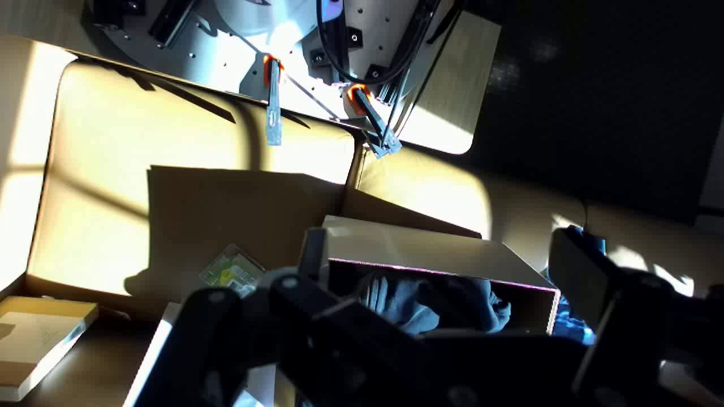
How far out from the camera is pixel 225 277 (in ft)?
2.745

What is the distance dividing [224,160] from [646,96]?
1360 millimetres

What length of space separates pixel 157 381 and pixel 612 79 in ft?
5.268

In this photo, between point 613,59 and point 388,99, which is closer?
point 388,99

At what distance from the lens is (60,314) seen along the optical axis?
0.777 meters

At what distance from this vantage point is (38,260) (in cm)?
82.2

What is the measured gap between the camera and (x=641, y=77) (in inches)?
53.89

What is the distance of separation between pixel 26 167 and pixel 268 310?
0.862m

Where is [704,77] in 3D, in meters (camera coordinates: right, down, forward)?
(1.136, -0.426, 1.388)

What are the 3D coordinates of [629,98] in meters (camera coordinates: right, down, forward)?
(0.874, -0.350, 1.371)

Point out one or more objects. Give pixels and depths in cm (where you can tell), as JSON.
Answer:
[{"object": "box", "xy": [424, 246], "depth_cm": 74.7}, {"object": "worktop", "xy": [187, 141], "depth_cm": 80.9}, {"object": "clear container", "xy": [232, 272]}]

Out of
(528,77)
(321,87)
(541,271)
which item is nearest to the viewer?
(321,87)

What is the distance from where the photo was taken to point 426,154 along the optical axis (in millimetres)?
923

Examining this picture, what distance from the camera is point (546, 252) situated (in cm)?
96.4

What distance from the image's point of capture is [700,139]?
4.615 feet

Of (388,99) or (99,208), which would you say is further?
(99,208)

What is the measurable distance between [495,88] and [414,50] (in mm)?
852

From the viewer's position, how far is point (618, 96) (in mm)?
1369
